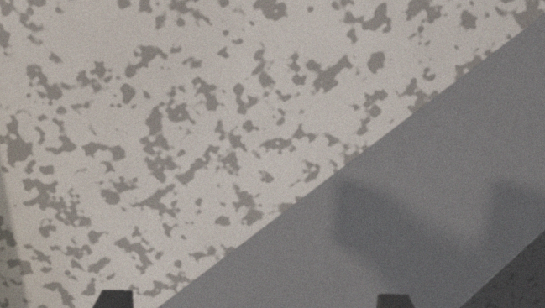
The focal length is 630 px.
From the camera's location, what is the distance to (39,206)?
206 millimetres

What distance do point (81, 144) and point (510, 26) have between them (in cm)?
13.6

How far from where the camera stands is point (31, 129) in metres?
0.196

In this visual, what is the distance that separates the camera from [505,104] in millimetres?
199

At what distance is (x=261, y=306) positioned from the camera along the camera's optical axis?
0.736 ft

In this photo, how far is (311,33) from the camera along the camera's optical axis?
18.8 cm

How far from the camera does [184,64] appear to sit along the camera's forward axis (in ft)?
0.624

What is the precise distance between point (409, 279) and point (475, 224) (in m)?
0.030

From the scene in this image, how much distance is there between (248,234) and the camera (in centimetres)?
21.3

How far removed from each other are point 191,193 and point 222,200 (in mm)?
10

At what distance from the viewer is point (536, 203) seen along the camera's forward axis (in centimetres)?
21.2

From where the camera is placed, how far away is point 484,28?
189mm

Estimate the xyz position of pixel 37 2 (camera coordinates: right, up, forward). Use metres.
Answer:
(-0.068, 0.044, 0.182)

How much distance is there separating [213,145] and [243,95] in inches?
0.75

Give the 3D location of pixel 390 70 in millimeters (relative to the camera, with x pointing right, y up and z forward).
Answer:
(36, 25, 193)

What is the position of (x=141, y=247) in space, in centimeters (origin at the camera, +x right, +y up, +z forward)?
(-4.5, -3.2, 21.3)
